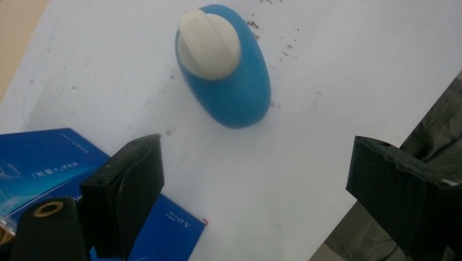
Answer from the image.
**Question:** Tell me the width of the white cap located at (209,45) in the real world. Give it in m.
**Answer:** 0.032 m

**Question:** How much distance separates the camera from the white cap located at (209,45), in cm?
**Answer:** 11.9 cm

